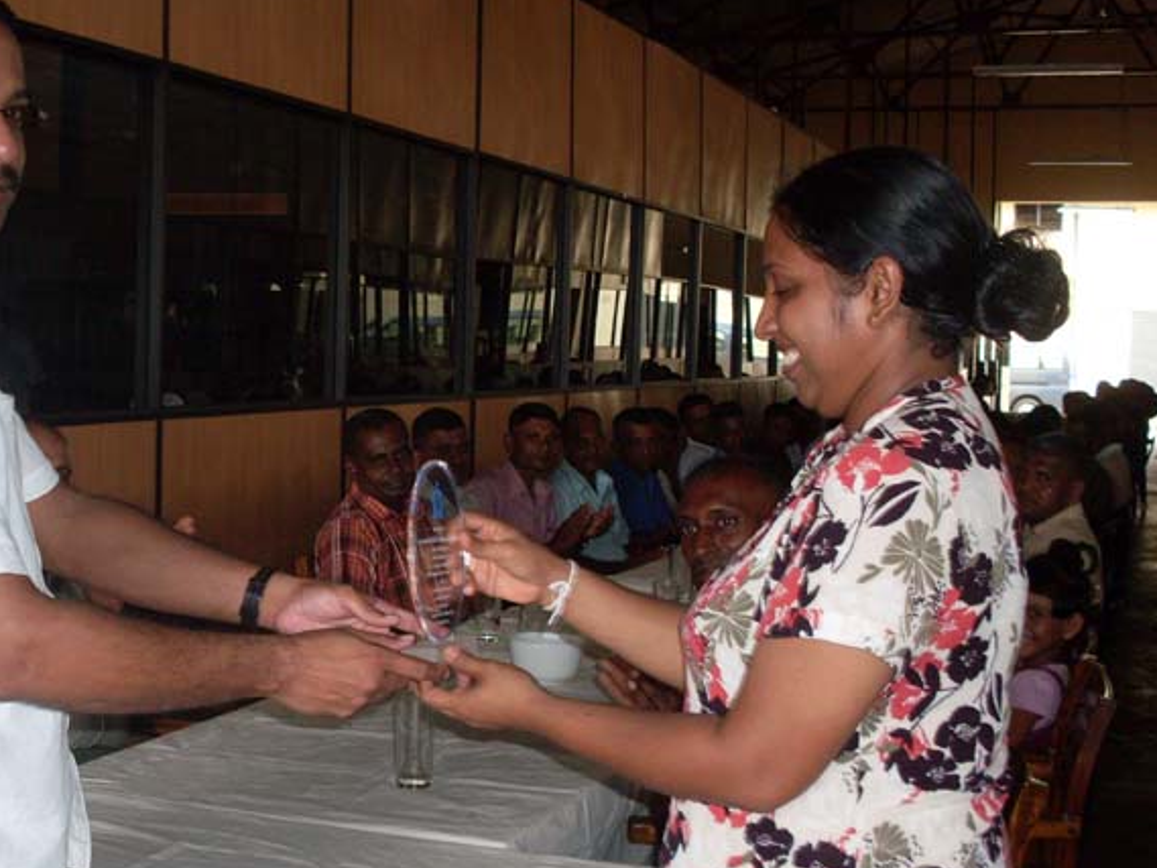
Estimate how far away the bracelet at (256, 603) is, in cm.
164.0
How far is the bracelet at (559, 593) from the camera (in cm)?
162.0
